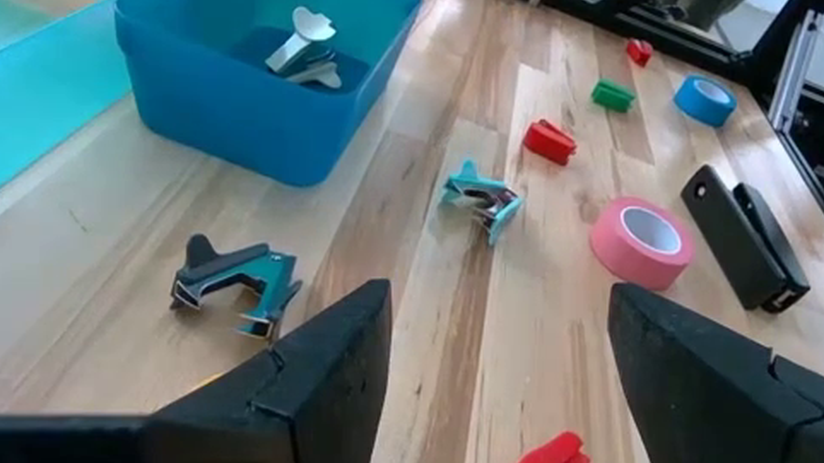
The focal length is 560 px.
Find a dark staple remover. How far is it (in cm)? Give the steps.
Pixel: (236, 279)
Opposite edges: (185, 262), (289, 301)
Size in the image = √((289 − 185)² + (301 − 262)²) = 111 px
Actual size ≈ 4.5 cm
Distance = focal length × actual size ÷ size in the image = 560 × 4.5 ÷ 111 = 22.7 cm
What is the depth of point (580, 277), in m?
0.339
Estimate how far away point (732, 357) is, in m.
0.074
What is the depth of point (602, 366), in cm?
29.2
